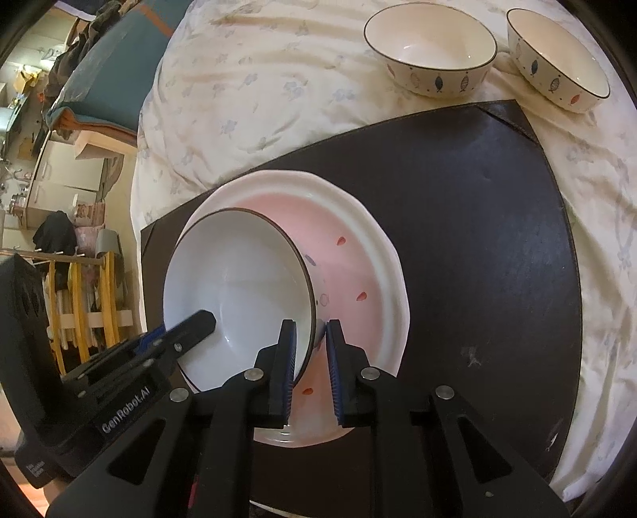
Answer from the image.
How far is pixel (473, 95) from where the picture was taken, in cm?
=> Around 14cm.
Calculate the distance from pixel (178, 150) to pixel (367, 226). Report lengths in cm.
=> Around 29cm.
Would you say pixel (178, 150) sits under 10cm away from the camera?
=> No.
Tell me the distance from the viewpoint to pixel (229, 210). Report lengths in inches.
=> Around 5in.
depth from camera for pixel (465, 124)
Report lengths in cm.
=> Around 14cm.
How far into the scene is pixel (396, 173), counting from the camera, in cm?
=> Around 17cm.
